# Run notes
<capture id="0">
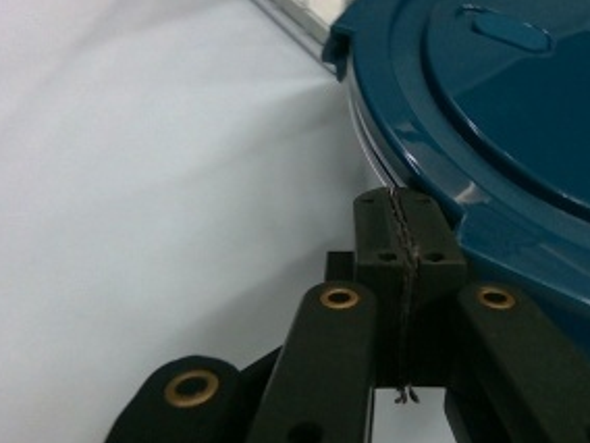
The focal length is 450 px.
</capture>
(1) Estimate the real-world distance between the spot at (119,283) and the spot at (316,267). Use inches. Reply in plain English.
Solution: Around 2.5 inches.
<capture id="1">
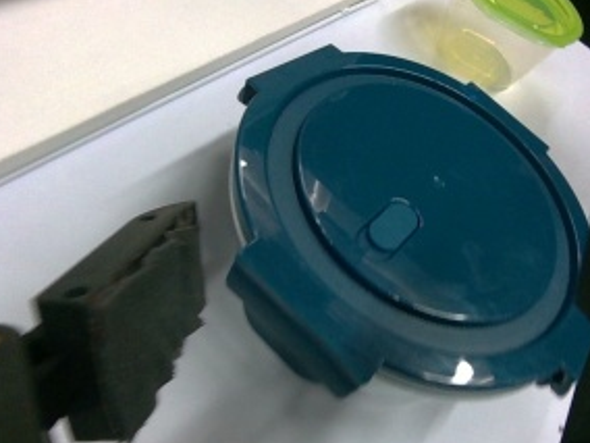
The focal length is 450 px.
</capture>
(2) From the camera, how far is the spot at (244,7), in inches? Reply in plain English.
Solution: I'd estimate 10.8 inches.
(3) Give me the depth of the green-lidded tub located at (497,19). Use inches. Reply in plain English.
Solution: Estimated at 10.9 inches.
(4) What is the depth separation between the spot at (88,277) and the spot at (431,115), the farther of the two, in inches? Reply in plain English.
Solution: About 4.4 inches further away.
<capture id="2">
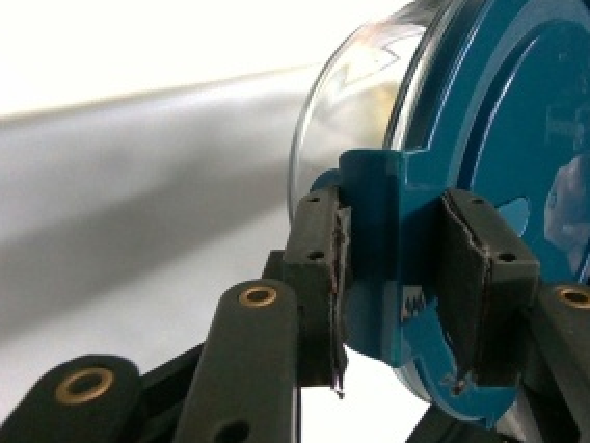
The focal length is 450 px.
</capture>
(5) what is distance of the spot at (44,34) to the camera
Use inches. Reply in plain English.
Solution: Somewhere near 8.8 inches.
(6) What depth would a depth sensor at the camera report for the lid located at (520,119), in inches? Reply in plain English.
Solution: Its depth is about 5.3 inches.
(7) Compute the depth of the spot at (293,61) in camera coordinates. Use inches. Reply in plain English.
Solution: Around 12.7 inches.
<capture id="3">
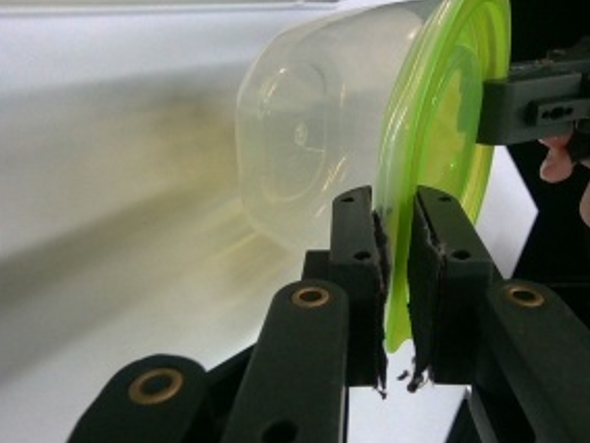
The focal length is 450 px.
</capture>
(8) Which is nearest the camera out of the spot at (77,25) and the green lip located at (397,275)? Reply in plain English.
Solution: Should be the green lip located at (397,275).
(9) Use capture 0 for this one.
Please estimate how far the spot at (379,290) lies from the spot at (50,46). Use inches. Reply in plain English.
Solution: Close to 8.1 inches.
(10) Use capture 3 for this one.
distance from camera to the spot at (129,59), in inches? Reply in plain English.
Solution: Approximately 7.3 inches.
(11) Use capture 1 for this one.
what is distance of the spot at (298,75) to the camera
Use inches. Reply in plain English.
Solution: Depth: 7.0 inches.
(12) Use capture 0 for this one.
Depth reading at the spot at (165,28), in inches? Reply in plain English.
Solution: 8.8 inches.
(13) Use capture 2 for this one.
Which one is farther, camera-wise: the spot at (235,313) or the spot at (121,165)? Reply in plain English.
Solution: I think the spot at (121,165).
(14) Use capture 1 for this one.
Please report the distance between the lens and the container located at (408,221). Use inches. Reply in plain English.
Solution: It's 6.0 inches away.
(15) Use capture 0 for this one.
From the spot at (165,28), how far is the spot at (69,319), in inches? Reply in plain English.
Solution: roughly 5.7 inches
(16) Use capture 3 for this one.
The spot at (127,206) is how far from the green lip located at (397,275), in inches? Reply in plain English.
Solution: Roughly 4.0 inches in a straight line.
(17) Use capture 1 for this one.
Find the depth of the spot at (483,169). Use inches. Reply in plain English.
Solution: 6.9 inches, roughly.
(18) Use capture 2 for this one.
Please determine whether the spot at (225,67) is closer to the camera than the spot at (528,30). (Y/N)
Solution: N
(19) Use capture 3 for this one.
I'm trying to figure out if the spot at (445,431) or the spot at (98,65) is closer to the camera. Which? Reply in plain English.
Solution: The spot at (98,65) sits closer.
